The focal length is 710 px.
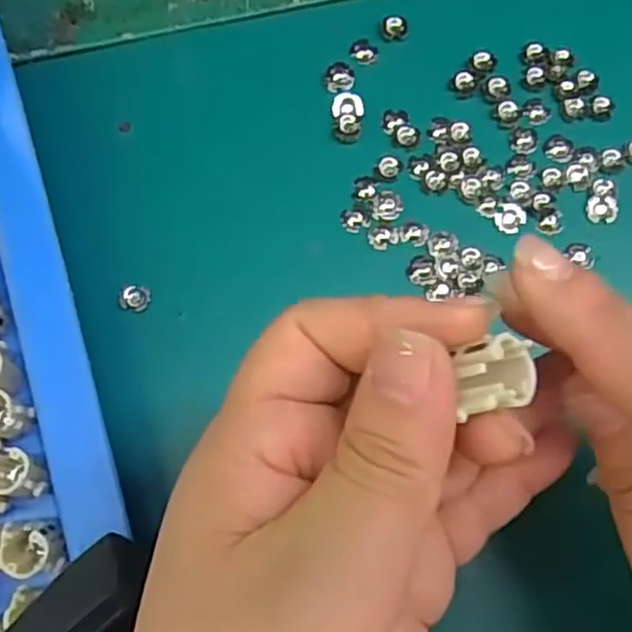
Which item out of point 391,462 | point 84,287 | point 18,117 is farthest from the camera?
point 84,287

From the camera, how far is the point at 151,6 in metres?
0.283

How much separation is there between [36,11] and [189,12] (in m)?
0.059

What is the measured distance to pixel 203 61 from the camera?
27.5cm

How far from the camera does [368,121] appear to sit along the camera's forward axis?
268 mm

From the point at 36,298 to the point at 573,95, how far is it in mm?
205

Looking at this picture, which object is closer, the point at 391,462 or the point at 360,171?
the point at 391,462

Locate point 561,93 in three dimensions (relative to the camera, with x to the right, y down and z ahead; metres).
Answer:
(0.093, -0.084, 0.271)

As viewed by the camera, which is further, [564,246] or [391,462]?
[564,246]

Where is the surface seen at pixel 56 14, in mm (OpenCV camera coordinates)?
(-101, -118, 282)

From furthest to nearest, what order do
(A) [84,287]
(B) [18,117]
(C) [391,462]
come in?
(A) [84,287], (B) [18,117], (C) [391,462]

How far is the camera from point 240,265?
10.30 inches

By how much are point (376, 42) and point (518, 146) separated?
0.224 ft

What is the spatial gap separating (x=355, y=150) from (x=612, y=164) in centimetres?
9.5

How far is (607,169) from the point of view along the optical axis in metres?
0.263

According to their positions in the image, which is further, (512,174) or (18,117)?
(512,174)

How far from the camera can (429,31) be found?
0.915ft

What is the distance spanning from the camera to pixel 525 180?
0.262m

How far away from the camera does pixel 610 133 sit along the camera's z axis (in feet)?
0.876

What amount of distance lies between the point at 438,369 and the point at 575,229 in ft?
0.482

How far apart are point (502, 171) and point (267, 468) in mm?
166

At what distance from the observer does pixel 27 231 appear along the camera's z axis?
0.714 feet

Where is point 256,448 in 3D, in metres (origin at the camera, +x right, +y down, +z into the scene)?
(-0.012, 0.027, 0.144)
